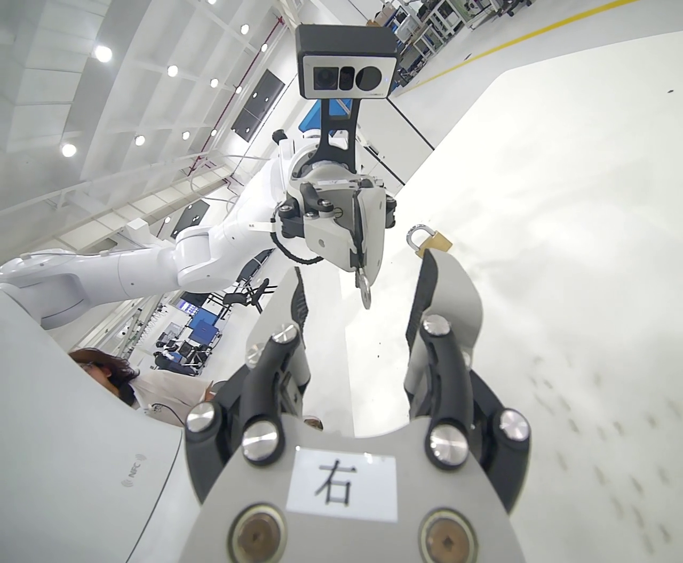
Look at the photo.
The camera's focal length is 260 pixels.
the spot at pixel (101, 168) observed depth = 4.1 meters
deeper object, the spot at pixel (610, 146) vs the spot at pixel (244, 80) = the spot at pixel (244, 80)
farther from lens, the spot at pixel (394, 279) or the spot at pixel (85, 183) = the spot at pixel (85, 183)
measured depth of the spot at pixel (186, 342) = 4.6 meters
